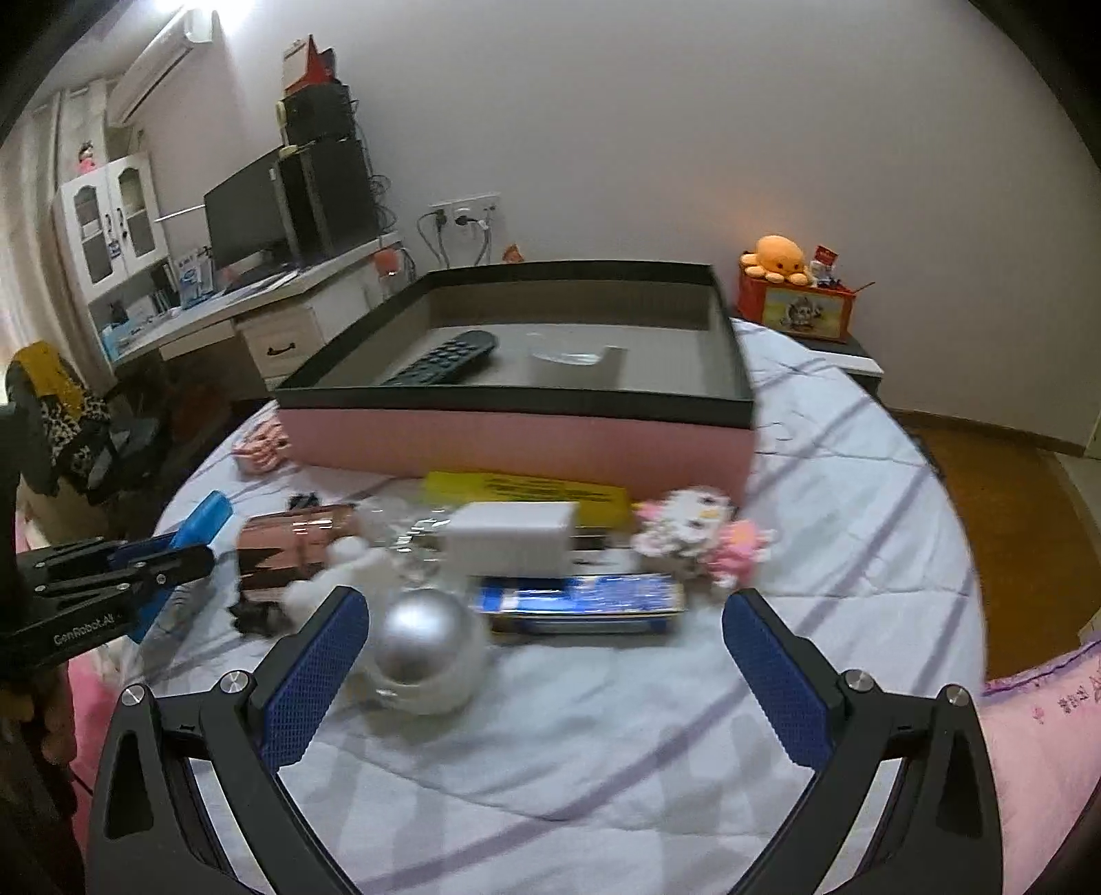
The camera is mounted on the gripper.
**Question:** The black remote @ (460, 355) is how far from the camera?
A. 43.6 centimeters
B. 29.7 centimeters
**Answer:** B. 29.7 centimeters

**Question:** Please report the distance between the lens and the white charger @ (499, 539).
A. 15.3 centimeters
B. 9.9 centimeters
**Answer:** A. 15.3 centimeters

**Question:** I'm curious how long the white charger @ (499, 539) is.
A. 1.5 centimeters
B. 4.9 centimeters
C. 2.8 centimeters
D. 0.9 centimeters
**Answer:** B. 4.9 centimeters

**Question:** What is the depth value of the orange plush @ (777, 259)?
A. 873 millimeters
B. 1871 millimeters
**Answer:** A. 873 millimeters

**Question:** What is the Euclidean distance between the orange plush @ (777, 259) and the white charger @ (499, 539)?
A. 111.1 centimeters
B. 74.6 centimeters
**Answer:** A. 111.1 centimeters

